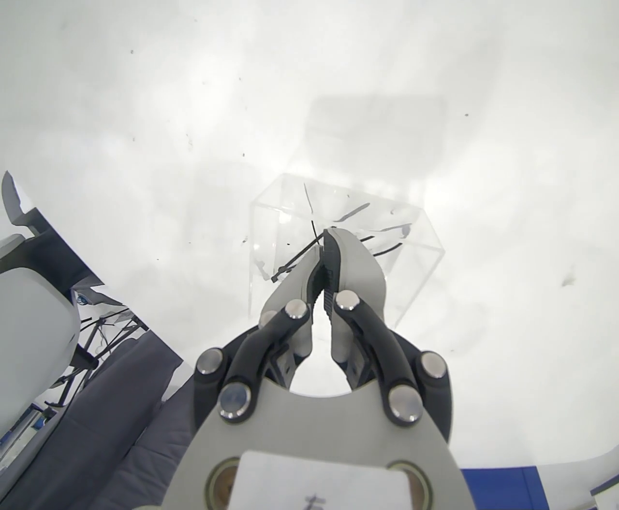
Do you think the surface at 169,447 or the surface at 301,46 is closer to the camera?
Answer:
the surface at 301,46
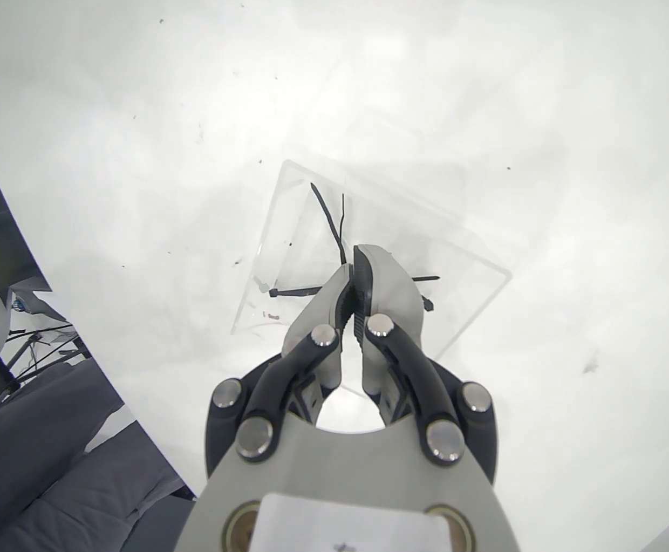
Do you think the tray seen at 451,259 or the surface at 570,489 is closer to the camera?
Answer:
the tray seen at 451,259
